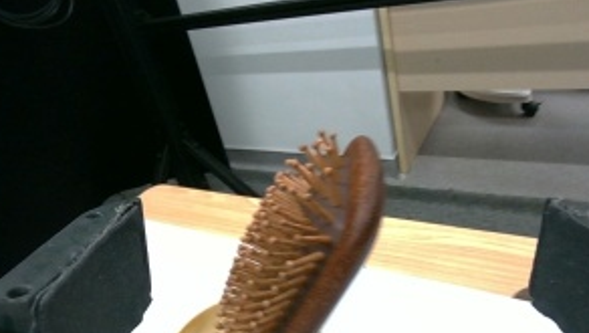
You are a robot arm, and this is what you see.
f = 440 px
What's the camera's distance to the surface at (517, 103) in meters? 1.79m
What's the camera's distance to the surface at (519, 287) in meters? 0.36m
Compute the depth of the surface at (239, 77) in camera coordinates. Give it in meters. 1.68m
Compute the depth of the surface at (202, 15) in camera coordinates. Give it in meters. 1.26m
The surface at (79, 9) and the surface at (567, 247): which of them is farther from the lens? the surface at (79, 9)
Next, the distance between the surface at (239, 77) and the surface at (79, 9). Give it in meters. 0.57m
